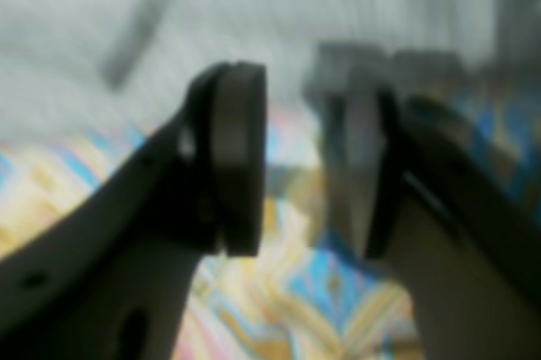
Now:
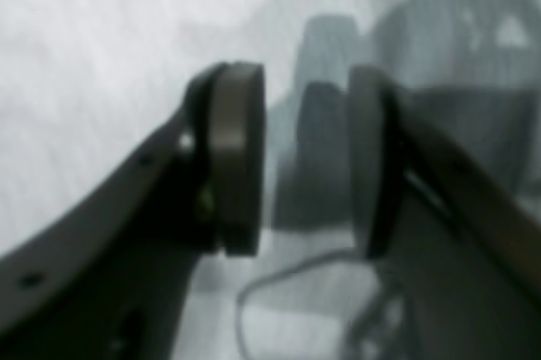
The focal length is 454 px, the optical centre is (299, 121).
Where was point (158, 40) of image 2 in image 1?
out of view
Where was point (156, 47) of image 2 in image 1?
out of view
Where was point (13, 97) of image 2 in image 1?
[50, 5]
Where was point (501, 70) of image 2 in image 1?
out of view
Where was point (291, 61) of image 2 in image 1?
out of view
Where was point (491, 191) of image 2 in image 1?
on the gripper
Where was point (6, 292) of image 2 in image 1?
on the gripper
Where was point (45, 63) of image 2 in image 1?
out of view
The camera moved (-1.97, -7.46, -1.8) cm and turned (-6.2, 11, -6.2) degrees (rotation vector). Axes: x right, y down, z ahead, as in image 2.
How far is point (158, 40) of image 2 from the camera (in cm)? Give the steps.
Match in image 1: out of view, so can't triangulate
Depth ~ 18.2 cm
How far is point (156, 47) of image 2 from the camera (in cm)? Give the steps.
Match in image 1: out of view, so can't triangulate
Depth ~ 18.2 cm
